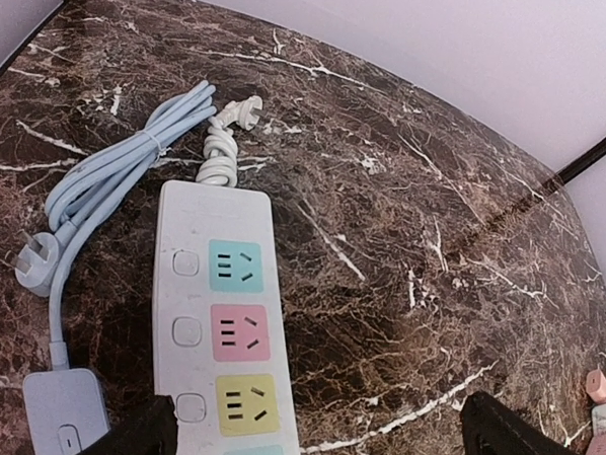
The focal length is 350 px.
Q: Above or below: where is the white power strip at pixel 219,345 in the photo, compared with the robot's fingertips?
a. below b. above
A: b.
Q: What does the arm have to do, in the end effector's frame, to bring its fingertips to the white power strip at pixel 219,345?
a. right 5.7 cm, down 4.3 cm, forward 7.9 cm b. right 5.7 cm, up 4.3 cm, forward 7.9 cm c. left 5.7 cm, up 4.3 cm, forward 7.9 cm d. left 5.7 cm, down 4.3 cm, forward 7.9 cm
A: d.
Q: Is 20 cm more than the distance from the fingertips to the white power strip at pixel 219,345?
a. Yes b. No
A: a.
